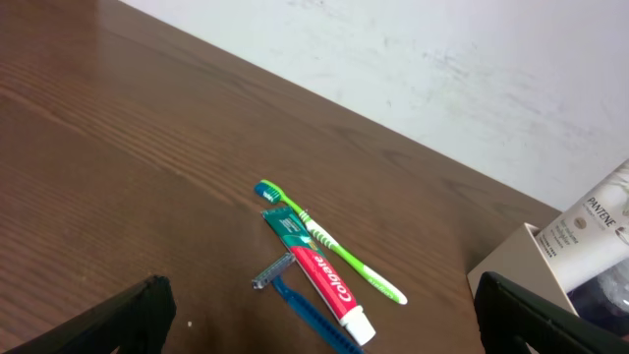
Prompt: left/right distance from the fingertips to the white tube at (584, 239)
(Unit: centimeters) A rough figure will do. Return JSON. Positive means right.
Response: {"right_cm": 22}

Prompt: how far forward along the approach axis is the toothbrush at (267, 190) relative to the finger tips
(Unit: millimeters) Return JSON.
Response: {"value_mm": 221}

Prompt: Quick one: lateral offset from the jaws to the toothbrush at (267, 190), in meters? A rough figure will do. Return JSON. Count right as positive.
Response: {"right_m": -0.05}

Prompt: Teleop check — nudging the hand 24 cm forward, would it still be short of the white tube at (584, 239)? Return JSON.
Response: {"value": false}

